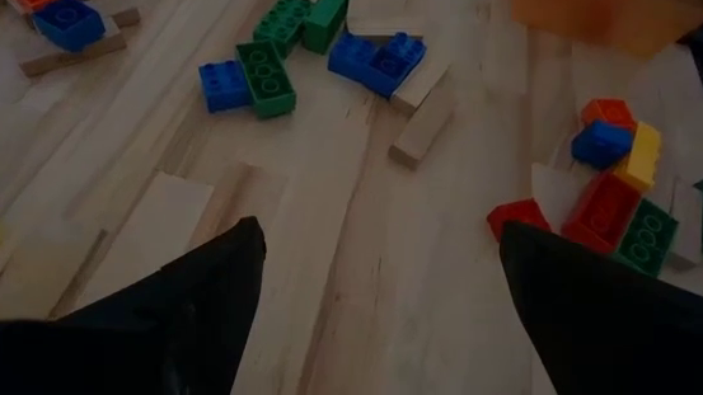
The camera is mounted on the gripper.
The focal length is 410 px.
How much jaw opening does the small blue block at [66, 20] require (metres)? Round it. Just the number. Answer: 0.04
